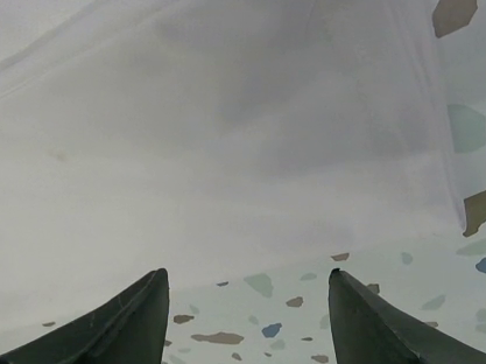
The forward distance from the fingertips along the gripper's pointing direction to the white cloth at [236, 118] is 61 mm.
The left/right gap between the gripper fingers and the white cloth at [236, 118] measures 5 mm left.
